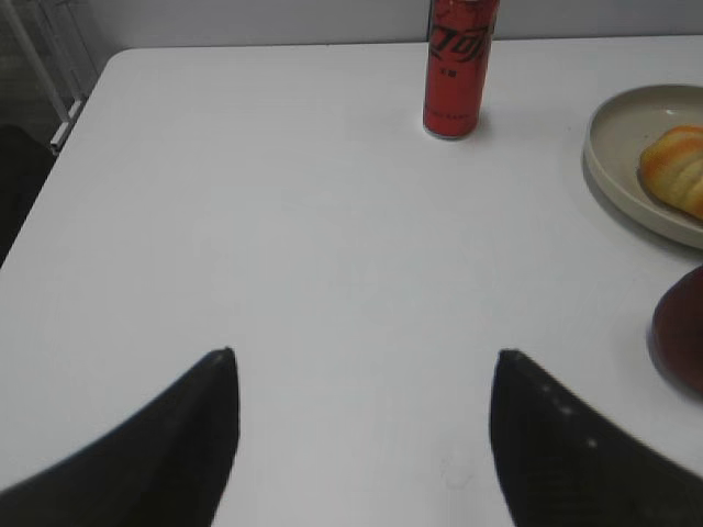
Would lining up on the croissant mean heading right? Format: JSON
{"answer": true}
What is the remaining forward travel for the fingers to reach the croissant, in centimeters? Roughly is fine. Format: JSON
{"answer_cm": 34}
